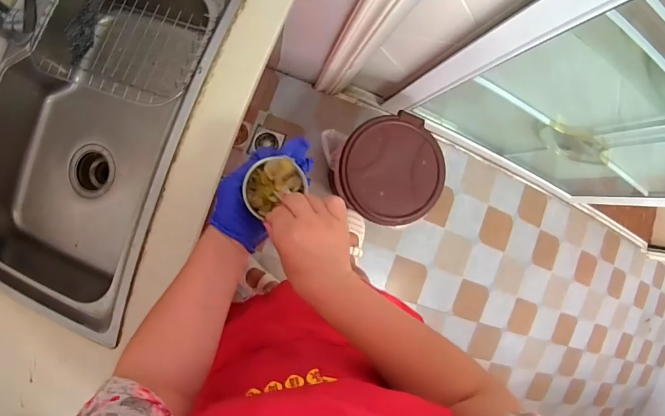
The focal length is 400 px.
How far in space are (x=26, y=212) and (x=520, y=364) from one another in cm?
178.8

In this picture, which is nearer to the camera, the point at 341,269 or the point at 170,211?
the point at 341,269

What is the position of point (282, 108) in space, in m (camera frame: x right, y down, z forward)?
(-0.170, -0.342, 1.330)

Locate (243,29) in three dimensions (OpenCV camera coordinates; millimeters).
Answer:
(-131, -268, 544)

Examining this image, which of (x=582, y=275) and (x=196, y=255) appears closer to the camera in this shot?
(x=196, y=255)

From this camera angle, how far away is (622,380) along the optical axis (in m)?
1.643

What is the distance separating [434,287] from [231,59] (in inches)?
44.64

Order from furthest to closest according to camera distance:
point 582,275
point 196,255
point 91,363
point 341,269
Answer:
point 582,275 > point 91,363 > point 196,255 > point 341,269

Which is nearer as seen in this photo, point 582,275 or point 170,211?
point 170,211

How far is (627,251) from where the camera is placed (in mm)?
1612

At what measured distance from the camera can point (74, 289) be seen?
0.555 meters

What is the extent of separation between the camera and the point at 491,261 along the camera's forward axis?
1441 mm

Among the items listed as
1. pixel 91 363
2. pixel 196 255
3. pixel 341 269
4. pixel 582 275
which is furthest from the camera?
pixel 582 275

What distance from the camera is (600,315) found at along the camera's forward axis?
1.585 m

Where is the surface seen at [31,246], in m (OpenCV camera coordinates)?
(-0.583, 0.078, 0.606)

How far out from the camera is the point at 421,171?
1.071 m

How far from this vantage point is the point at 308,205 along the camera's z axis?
412 millimetres

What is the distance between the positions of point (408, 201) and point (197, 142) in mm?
663

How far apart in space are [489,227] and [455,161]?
0.940 feet

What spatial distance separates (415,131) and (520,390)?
124.7 cm

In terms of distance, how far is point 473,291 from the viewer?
4.718ft

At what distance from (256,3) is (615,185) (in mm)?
1798

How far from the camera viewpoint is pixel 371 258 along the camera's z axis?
4.502ft
